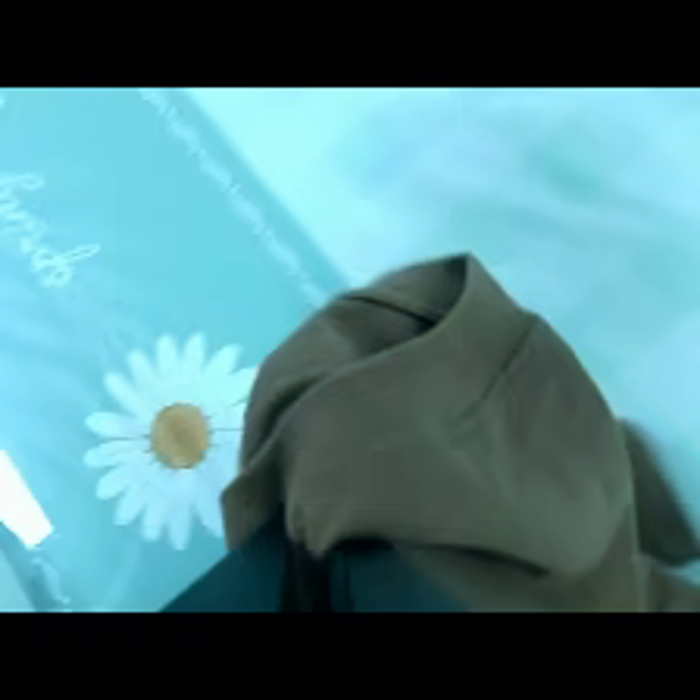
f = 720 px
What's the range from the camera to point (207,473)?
Somewhere near 40.4 cm.
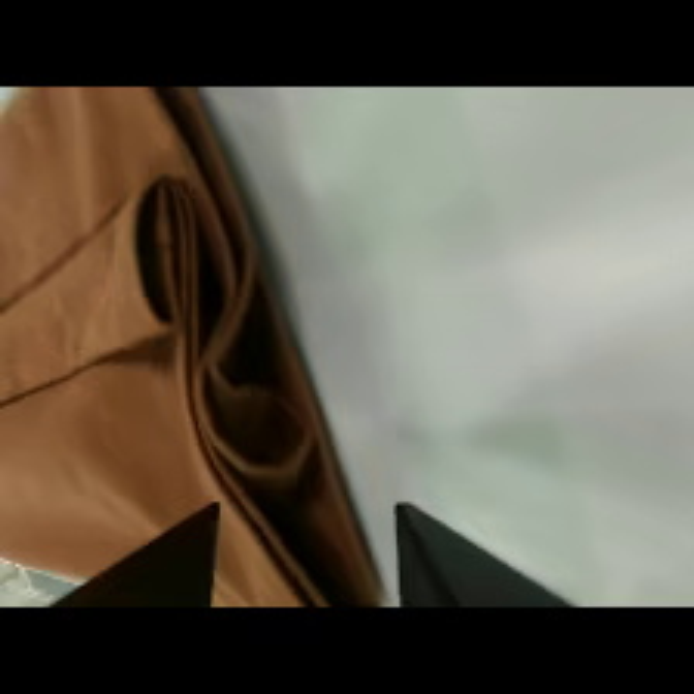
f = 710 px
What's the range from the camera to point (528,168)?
Somewhere near 13.5 cm.
